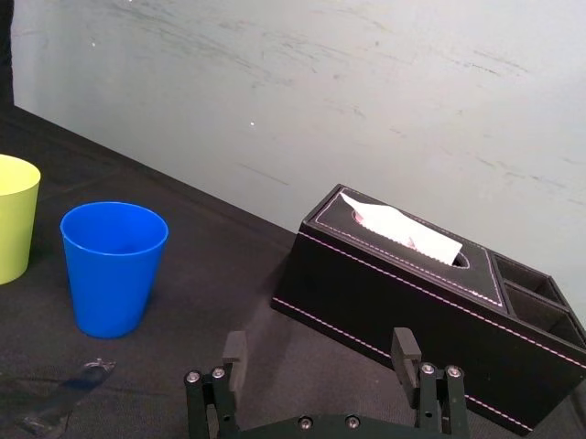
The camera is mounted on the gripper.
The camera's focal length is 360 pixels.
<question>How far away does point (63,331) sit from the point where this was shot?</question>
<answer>24.8 centimeters</answer>
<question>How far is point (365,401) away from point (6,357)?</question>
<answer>24.6 centimeters</answer>
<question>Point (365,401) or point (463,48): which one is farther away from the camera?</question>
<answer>Point (463,48)</answer>
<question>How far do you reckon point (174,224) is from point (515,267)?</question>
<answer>37.3 centimeters</answer>
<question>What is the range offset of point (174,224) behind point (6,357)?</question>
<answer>18.3 centimeters</answer>
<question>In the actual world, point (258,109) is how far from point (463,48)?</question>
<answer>36.6 centimeters</answer>
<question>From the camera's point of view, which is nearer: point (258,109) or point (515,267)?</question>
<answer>Point (515,267)</answer>
